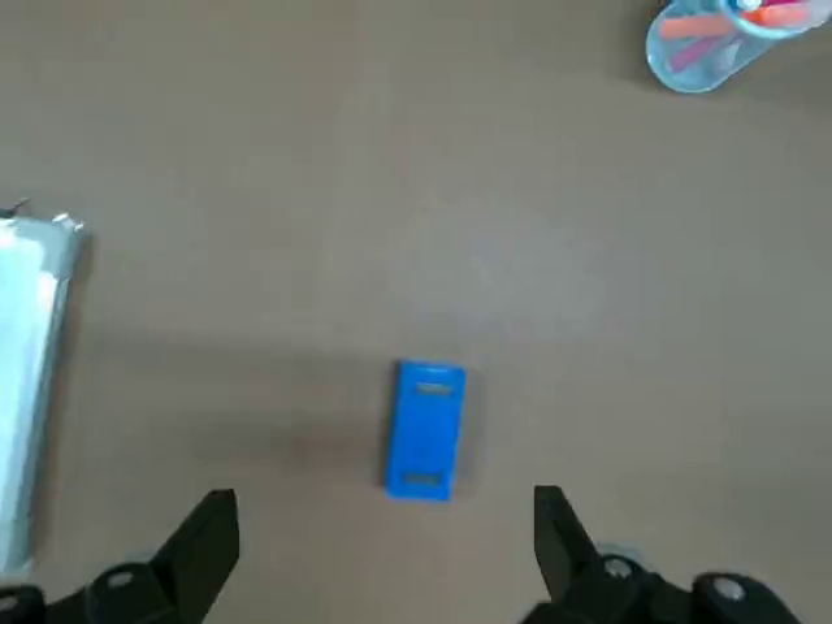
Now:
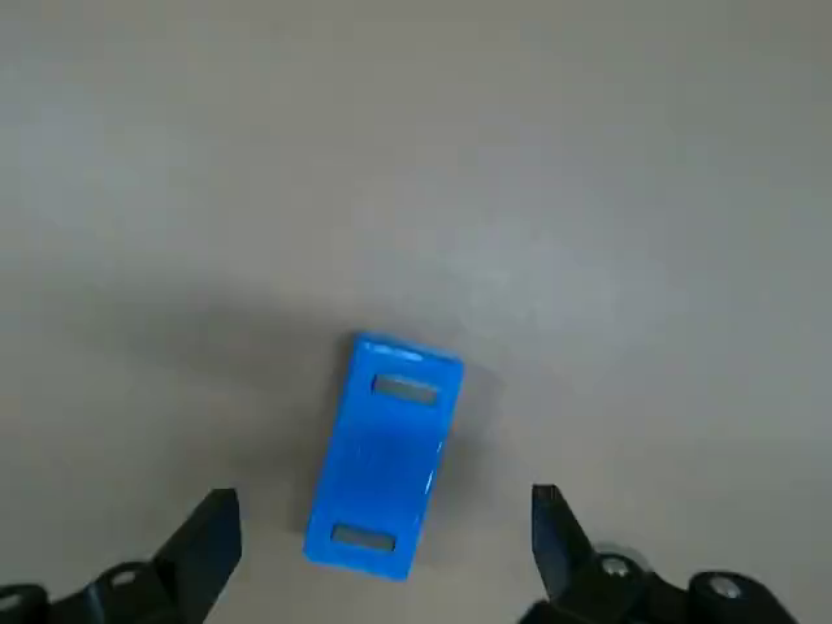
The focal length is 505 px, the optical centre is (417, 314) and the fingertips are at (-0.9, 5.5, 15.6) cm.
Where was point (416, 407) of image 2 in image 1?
[441, 399]
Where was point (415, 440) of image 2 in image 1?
[442, 418]
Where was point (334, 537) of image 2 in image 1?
[403, 480]
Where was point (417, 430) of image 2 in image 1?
[443, 413]
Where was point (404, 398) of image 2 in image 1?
[433, 394]
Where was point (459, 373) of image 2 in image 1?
[464, 378]
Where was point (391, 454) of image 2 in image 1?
[430, 428]
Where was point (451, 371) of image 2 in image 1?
[459, 377]
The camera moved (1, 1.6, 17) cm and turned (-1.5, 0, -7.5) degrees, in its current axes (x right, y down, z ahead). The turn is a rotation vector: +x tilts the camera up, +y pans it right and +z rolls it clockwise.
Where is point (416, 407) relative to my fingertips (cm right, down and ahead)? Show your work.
Match in image 1: (441, 399)
Lens distortion: small, but the shift is too small to rely on once the turn is undone
Estimated depth ≈ 22.9 cm
Right of the camera = (x − centre x) × depth ÷ focal length = (416 − 417) × 22.9 ÷ 505 = 0.0 cm
Down from the camera = (y − centre y) × depth ÷ focal length = (407 − 314) × 22.9 ÷ 505 = 4.2 cm
Offset = (right, down, depth) − fingertips = (0.0, 4.2, 22.9) − (-0.9, 5.5, 15.6) = (0.9, -1.3, 7.3) cm
If I closed now, would that point be between the fingertips? no
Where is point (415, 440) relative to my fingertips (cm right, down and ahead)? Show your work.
Match in image 1: (442, 418)
Lens distortion: small
Corrected for the turn = (442, 418) rotated by (1.5, 0, 7.5) degrees = (429, 407)
Disparity in y = 407 − 440 = -33 px
Pixels from centre = 407 − 314 = 93 px
Depth = (focal length × move down − pixels from centre × move ahead) ÷ disparity = (505 × 1.6 − 93 × 17) ÷ (-33) = (808 − 1581) ÷ (-33) = -773 ÷ (-33) = 23.4 cm
Right of the camera = (x − centre x) × depth ÷ focal length = (415 − 417) × 23.4 ÷ 505 = -0.1 cm
Down from the camera = (y − centre y) × depth ÷ focal length = (440 − 314) × 23.4 ÷ 505 = 5.8 cm
Offset = (right, down, depth) − fingertips = (-0.1, 5.8, 23.4) − (-0.9, 5.5, 15.6) = (0.8, 0.3, 7.8) cm
If I closed now, would that point be between the fingertips? no
